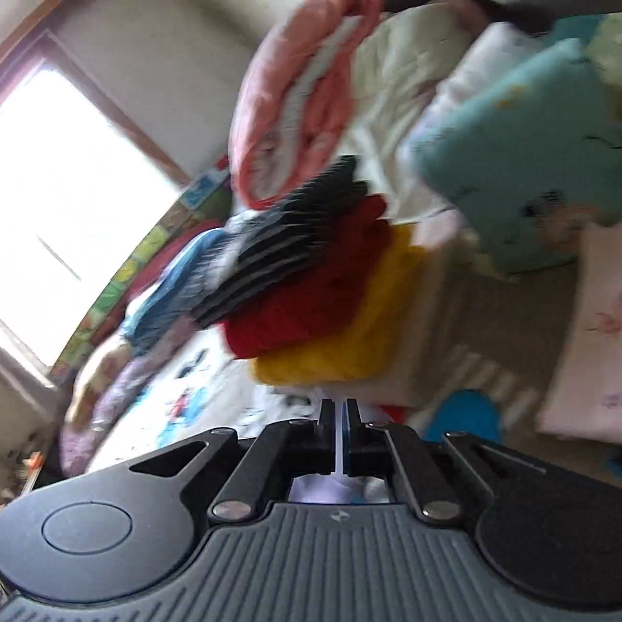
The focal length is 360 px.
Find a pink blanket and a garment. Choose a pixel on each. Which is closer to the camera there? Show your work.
Pink blanket: at (283, 55), depth ≈ 58.2 cm
Garment: at (318, 301), depth ≈ 26.2 cm
Depths: 26.2 < 58.2
Closer to the camera: garment
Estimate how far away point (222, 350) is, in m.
0.721
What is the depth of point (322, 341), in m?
0.279
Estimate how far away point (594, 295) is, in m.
0.194
